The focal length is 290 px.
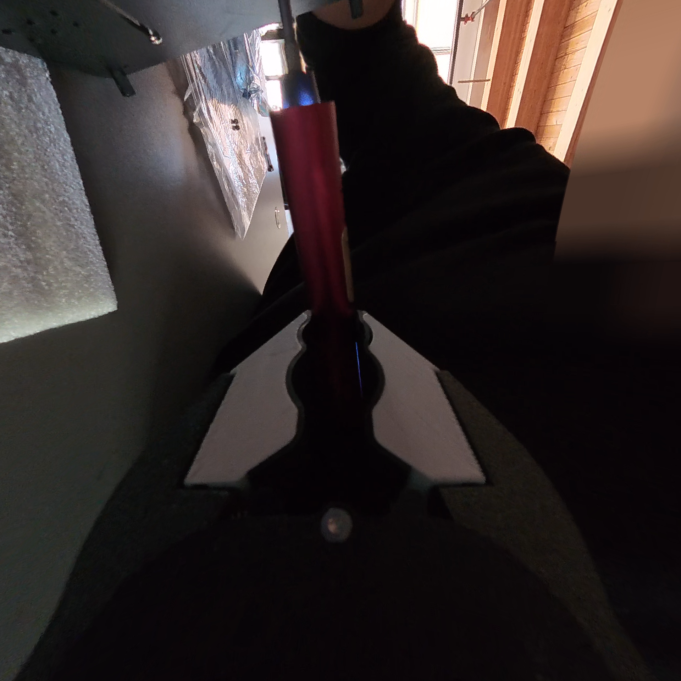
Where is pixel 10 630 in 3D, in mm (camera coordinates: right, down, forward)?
(-111, 97, 96)

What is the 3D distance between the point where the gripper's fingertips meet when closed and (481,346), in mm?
106

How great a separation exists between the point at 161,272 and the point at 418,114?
285 millimetres

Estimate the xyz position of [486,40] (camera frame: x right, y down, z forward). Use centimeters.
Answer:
(212.7, -437.6, 417.4)

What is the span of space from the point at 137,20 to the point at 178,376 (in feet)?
0.580

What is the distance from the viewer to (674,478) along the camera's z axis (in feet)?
0.523

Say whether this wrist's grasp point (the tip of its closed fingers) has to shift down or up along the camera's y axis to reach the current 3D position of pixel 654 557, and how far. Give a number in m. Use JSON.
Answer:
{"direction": "down", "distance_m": 0.130}

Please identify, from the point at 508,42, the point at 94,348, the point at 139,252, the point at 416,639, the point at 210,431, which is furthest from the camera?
the point at 508,42

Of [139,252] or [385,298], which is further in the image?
[385,298]

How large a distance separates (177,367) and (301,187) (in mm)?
159

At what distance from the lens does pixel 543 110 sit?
3517 mm

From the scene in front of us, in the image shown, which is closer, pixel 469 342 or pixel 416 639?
pixel 416 639

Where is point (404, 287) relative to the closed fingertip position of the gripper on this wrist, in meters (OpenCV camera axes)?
(0.050, -0.027, 0.070)

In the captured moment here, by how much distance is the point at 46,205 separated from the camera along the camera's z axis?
11.2 centimetres

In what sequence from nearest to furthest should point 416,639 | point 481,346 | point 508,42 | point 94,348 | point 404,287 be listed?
point 416,639, point 94,348, point 481,346, point 404,287, point 508,42

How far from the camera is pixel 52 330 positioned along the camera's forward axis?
0.116 m

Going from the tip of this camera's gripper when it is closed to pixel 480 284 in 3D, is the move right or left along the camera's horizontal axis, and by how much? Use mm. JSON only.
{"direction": "right", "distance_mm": 102}

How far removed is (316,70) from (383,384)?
339mm

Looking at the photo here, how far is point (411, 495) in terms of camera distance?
0.197 ft

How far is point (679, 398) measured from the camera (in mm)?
160

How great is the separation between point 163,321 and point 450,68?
6.294 m

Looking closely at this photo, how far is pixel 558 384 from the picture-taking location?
0.595 ft

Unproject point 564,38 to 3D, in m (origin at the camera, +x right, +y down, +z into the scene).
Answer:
(2.448, -3.299, 3.117)

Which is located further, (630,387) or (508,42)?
(508,42)

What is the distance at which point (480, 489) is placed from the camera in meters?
0.062

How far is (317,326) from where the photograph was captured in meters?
0.130

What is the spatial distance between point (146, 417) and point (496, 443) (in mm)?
178
